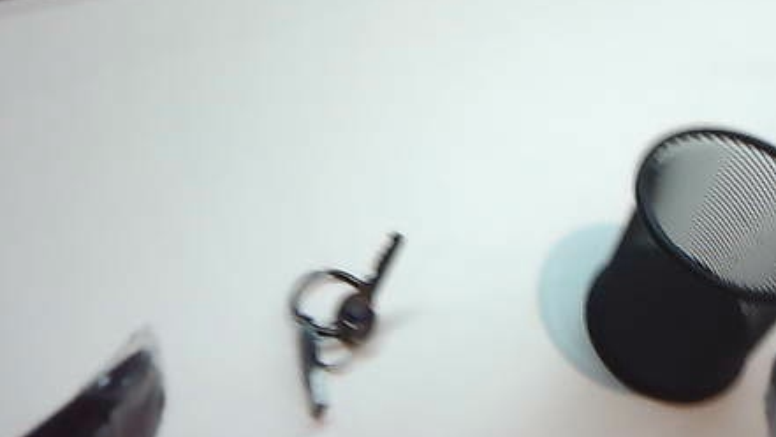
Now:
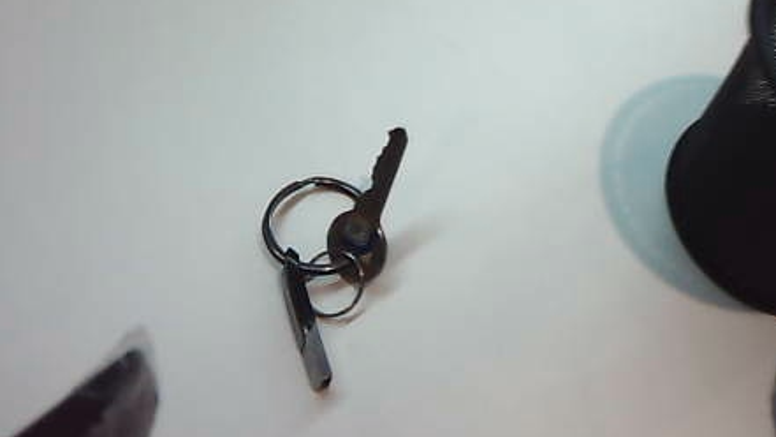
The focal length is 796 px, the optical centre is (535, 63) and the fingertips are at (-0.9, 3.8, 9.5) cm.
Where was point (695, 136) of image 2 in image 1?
[605, 267]
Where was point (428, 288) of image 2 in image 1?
[402, 357]
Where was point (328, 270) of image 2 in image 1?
[331, 333]
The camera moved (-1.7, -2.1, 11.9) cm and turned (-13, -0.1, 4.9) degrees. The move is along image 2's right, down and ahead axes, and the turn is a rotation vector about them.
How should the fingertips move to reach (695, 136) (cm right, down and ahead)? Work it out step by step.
Same point in image 1: (605, 267)
Lens distortion: small
Corrected for the turn = (605, 267) rotated by (13, 0.1, -4.9) degrees = (613, 76)
Shift in x = 613 - 695 = -82 px
Pixels from centre = 613 - 535 = 78 px
Depth = (focal length × move right - pixels from centre × move ahead) / shift = (796 × (-1.7) - 78 × 11.9) / (-82) = (-1353.2 - 928.2) / (-82) = -2281.4 / (-82) = 27.8 cm
Right of the camera = (x - centre x) × depth / focal length = (695 - 535) × 27.8 / 796 = 5.6 cm
Down from the camera = (y - centre y) × depth / focal length = (136 - 63) × 27.8 / 796 = 2.5 cm
Offset = (right, down, depth) - fingertips = (5.6, 2.5, 27.8) - (-0.9, 3.8, 9.5) = (6.5, -1.3, 18.3) cm
Is that point where the fingertips would close? no
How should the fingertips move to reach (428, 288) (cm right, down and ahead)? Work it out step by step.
Same point in image 1: (402, 357)
Lens distortion: small
Corrected for the turn = (402, 357) rotated by (13, 0.1, -4.9) degrees = (427, 174)
Shift in y = 174 - 288 = -114 px
Pixels from centre = 174 - 63 = 111 px
Depth = (focal length × move down - pixels from centre × move ahead) / shift = (796 × (-2.1) - 111 × 11.9) / (-114) = (-1671.6 - 1320.9) / (-114) = -2992.5 / (-114) = 26.2 cm
Right of the camera = (x - centre x) × depth / focal length = (428 - 535) × 26.2 / 796 = -3.5 cm
Down from the camera = (y - centre y) × depth / focal length = (288 - 63) × 26.2 / 796 = 7.4 cm
Offset = (right, down, depth) - fingertips = (-3.5, 7.4, 26.2) - (-0.9, 3.8, 9.5) = (-2.6, 3.6, 16.7) cm
Is that point where the fingertips would close? no
